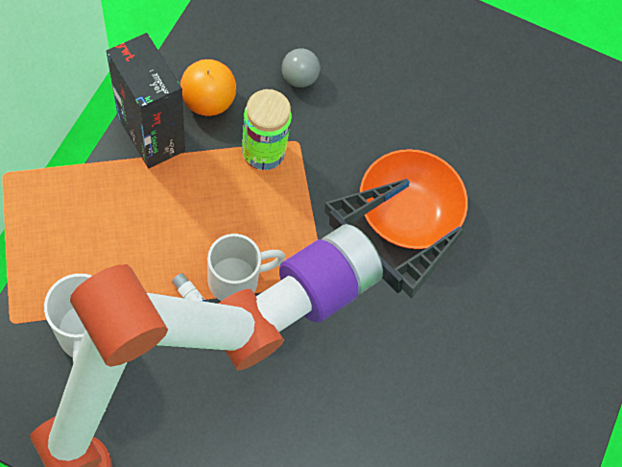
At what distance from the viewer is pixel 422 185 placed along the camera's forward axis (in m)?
1.361

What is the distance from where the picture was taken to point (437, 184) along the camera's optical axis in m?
1.353

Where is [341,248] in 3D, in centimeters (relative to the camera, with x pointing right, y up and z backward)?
(3.1, -1.5, -97.7)

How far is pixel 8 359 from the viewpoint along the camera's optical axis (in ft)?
3.974

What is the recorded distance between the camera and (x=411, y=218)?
1343 millimetres

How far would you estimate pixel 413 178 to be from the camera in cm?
136.0

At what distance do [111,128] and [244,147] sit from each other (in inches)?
7.88

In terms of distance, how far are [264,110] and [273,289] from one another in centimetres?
35.5

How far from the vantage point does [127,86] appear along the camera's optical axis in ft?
3.905

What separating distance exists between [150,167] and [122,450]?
398 millimetres

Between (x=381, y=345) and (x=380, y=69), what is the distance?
434 mm

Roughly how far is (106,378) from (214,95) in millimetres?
598

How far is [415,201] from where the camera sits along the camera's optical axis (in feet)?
4.444

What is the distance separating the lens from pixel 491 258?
1.337 meters

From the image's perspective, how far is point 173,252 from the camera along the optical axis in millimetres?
1291

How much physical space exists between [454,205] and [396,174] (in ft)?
0.305

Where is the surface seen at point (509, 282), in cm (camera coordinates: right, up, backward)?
(27.6, -6.9, -132.5)

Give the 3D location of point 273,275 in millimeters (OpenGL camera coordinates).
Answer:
(-52, -57, -1293)
